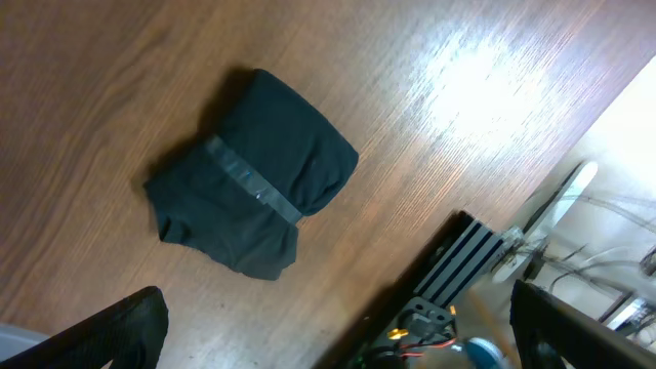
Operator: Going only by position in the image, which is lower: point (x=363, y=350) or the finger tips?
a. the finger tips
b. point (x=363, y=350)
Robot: b
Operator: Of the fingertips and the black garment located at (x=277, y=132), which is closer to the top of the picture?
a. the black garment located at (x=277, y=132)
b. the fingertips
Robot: a
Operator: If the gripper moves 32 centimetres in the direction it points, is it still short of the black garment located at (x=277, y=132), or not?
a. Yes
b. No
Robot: b
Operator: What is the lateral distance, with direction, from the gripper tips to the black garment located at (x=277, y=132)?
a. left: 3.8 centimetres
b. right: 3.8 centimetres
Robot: a
